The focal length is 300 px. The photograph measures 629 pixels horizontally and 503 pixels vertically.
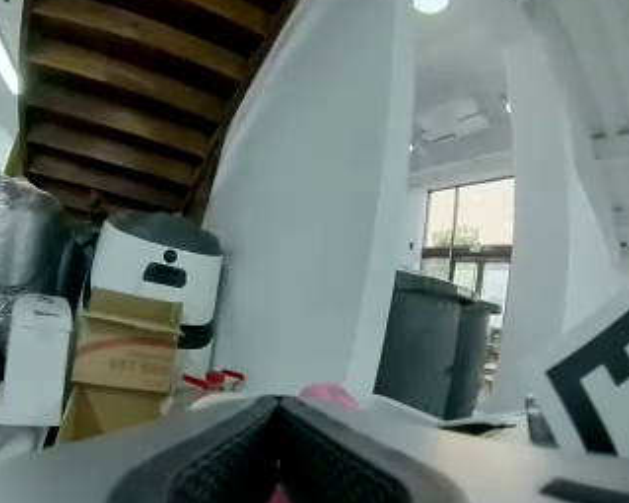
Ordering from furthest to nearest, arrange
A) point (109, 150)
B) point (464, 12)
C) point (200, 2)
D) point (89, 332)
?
point (464, 12)
point (109, 150)
point (200, 2)
point (89, 332)

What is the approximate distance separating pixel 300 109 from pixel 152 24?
91.0cm

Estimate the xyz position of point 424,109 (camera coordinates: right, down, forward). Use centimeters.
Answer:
(235.7, -296.0, 580.3)

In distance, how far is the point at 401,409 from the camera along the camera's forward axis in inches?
12.76

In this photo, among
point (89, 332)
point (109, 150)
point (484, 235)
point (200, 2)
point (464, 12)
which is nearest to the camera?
point (89, 332)

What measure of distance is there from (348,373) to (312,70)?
47.14 inches

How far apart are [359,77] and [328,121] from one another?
6.96 inches

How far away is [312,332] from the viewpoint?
30.46 inches

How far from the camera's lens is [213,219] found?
75.93 inches

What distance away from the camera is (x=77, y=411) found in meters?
0.65

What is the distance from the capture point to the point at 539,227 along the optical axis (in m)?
1.10

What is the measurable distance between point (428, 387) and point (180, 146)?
1822mm

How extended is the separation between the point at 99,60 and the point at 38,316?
1414 mm

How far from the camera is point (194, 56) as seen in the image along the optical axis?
1275 millimetres

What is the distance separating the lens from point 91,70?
3.826 feet

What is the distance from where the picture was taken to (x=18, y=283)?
31.52 inches

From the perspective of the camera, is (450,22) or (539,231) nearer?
(539,231)

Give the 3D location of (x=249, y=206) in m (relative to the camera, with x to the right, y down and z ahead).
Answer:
(-0.311, -0.220, 1.396)

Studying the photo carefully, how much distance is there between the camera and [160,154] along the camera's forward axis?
1.80 meters

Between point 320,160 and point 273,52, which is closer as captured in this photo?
point 320,160

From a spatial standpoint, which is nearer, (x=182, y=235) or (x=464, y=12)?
(x=182, y=235)

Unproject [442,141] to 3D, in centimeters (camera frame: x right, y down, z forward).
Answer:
(291.2, -246.7, 630.8)

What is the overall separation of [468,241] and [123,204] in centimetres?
700.7
